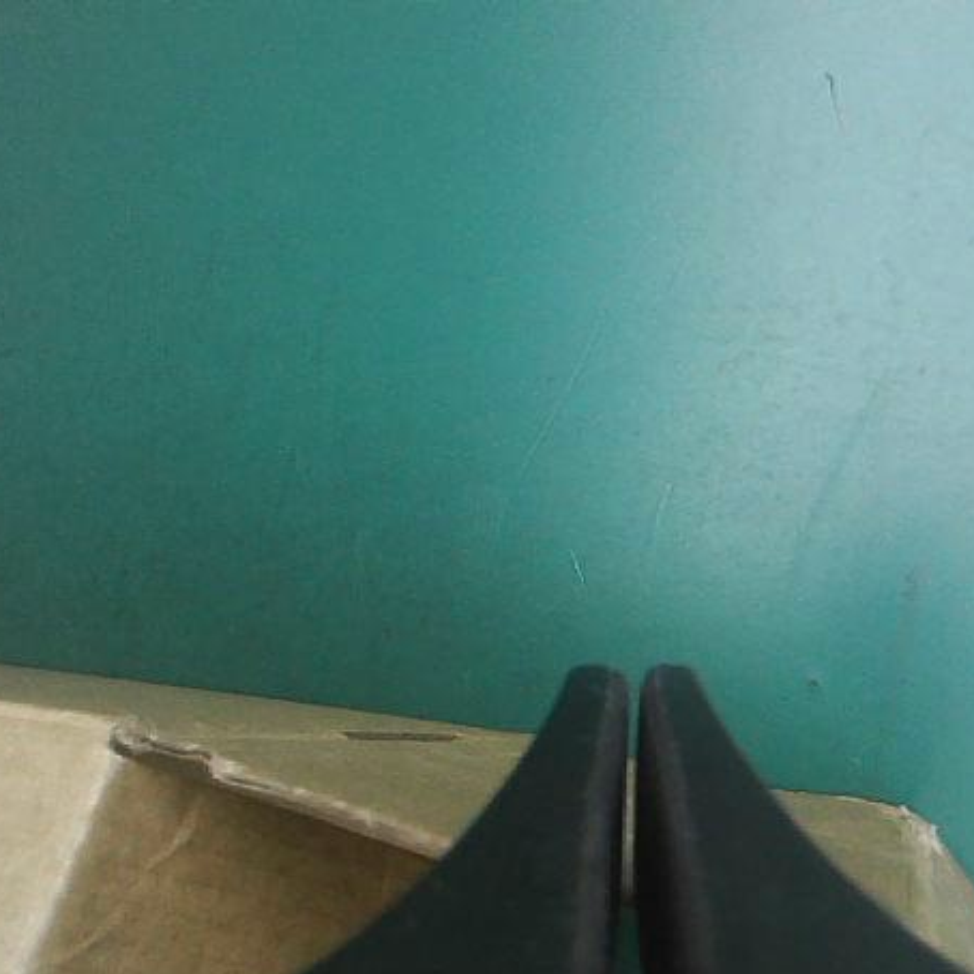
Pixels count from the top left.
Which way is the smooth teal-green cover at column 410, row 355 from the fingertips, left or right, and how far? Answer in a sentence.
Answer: That's 6.6 centimeters left.
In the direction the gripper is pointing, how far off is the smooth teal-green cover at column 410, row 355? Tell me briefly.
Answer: 21.4 centimeters.
